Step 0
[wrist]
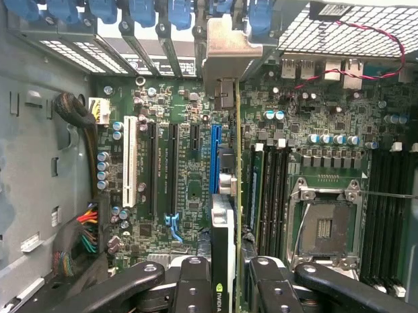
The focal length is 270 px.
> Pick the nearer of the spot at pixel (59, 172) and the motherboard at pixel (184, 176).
The spot at pixel (59, 172)
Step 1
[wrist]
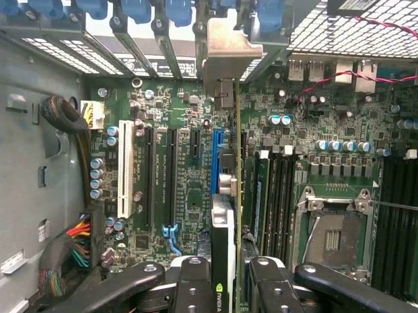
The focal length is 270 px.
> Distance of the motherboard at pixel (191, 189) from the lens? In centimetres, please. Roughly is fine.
25 cm
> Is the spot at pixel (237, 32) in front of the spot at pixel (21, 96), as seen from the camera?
Yes
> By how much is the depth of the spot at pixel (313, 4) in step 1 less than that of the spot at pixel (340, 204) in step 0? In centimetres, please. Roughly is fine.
14 cm
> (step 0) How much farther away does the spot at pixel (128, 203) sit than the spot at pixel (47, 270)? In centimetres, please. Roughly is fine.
6 cm
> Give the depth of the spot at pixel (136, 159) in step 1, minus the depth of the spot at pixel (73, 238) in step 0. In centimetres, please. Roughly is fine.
4 cm
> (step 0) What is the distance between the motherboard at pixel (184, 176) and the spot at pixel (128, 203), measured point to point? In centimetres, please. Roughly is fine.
6 cm
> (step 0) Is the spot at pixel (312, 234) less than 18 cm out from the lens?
No
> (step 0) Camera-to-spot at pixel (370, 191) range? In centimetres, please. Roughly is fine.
27 cm
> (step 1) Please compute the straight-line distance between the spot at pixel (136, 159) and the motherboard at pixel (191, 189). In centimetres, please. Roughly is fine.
6 cm
